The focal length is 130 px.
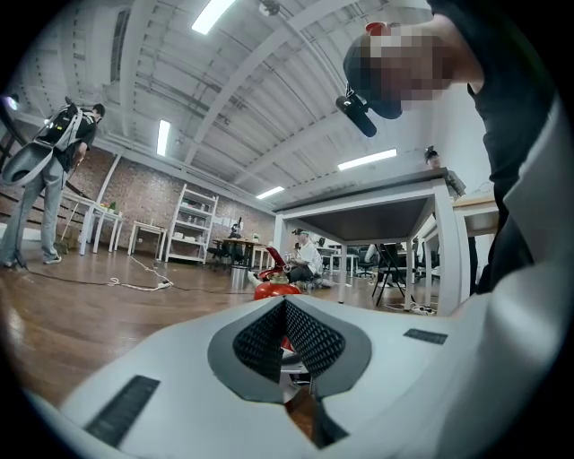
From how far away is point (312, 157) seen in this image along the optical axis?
10.366ft

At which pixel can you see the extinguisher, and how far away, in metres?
[274, 288], 0.314 metres

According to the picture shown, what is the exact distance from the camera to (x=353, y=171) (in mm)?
3384

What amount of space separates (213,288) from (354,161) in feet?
10.324

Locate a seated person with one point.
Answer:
(309, 260)

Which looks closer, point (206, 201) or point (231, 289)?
point (231, 289)

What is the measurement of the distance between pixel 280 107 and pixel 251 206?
3704 mm

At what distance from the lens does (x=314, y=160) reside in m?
3.241

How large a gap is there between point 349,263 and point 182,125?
6463mm

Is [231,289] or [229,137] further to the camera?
[229,137]

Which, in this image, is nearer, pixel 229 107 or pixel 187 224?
pixel 229 107

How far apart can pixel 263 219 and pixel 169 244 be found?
3.523m

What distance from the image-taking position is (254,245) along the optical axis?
9.697 feet

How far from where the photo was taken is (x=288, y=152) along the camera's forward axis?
2.738 meters

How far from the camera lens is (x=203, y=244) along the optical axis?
10.470ft

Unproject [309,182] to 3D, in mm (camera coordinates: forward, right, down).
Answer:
(4224, 829, -1440)

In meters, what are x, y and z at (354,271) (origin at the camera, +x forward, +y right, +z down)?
(4.601, 2.635, 1.667)

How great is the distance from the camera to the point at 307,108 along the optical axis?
6.292ft

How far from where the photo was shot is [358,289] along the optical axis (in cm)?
210.8
